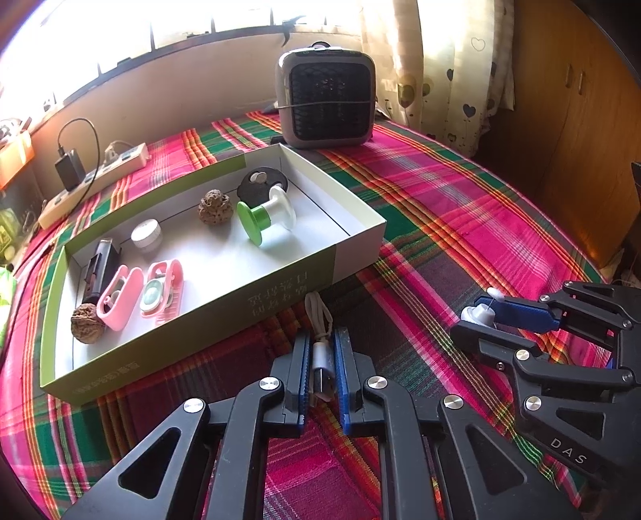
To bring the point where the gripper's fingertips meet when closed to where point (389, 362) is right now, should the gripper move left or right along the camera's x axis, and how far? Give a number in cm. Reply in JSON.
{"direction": "right", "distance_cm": 3.7}

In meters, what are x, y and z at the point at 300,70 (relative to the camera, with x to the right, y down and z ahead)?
(-0.022, -0.216, 0.199)

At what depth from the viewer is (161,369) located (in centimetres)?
11.2

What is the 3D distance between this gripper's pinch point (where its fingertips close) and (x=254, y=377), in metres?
0.041

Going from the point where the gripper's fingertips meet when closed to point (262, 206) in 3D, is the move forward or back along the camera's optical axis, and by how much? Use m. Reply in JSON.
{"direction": "forward", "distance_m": 0.029}

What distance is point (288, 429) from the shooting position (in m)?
0.065

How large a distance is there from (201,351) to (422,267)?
0.493 ft

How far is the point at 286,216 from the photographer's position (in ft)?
0.539

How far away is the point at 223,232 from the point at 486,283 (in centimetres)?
20.3

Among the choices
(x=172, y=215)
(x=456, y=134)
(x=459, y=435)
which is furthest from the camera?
(x=456, y=134)

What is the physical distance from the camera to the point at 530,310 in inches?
3.94

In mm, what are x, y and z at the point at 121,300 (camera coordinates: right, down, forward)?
(-129, 18, 122)

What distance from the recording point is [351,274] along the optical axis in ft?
0.502

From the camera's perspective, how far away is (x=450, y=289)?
0.493 feet

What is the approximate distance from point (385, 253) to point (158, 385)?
169mm

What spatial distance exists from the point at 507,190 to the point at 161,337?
1.264 feet

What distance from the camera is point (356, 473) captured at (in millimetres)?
85

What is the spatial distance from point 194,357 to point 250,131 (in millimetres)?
364

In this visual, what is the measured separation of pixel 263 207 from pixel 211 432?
137mm

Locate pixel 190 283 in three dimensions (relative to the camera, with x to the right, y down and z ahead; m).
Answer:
(-0.087, 0.008, 0.149)

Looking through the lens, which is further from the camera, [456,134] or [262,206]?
[456,134]

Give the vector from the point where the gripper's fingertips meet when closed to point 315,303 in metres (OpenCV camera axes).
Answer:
(-0.002, -0.018, 0.002)

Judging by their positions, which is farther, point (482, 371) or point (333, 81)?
point (333, 81)

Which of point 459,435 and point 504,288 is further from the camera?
point 504,288

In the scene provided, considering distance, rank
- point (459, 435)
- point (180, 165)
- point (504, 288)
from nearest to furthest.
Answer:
point (459, 435)
point (504, 288)
point (180, 165)

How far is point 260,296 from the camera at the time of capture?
11.5cm

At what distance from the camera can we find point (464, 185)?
0.792 ft
